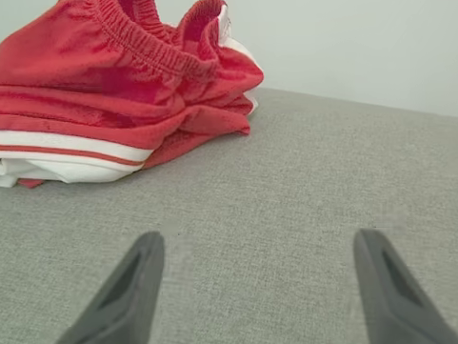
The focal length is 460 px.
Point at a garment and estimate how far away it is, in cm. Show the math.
Pixel: (108, 90)
Edge pixels: (54, 6), (116, 178)
Apparent span = √((116 − 54)² + (178 − 6)²) = 183 px
Physical span ≈ 11.0 cm
Distance from the camera = focal length × physical span ÷ apparent span = 460 × 11.0 ÷ 183 = 27.7 cm
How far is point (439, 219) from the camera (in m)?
0.295
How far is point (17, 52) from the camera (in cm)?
28.2
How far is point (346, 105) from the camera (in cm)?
47.1
